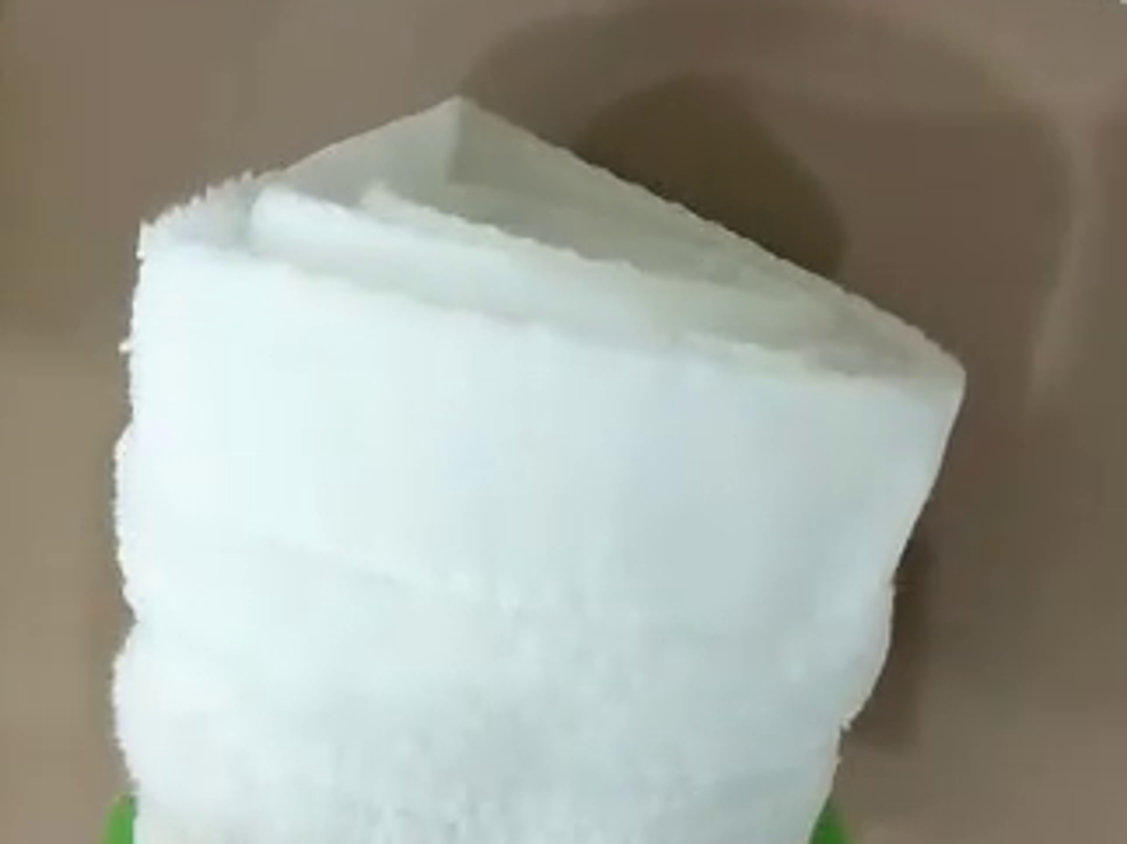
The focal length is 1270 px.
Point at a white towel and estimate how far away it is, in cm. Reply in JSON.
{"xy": [526, 488], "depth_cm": 9.7}
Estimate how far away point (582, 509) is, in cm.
9.8
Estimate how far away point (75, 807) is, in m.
0.227
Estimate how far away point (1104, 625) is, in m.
0.153
